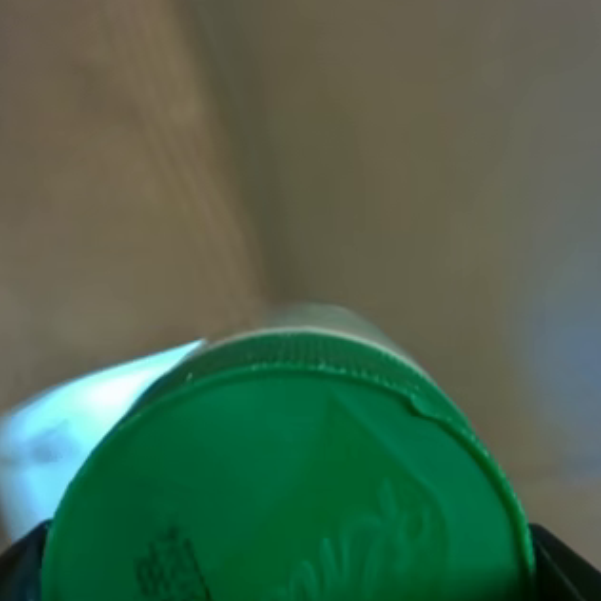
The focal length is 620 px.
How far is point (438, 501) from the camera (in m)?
0.08
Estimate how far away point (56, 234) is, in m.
0.27
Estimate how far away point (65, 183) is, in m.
0.28
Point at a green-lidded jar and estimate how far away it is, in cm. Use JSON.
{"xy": [288, 535], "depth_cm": 7.9}
